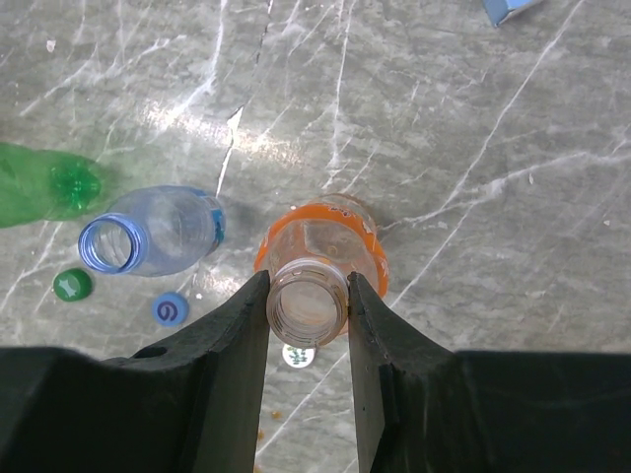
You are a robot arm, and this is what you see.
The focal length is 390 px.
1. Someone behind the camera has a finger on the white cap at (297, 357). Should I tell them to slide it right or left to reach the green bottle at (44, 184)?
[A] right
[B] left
B
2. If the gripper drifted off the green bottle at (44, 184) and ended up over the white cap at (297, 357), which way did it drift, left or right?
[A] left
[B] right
B
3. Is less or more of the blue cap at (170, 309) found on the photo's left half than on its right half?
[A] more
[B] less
A
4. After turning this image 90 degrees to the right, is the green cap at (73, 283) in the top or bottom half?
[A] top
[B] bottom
A
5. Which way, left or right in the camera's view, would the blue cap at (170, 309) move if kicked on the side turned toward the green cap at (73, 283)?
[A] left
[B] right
B
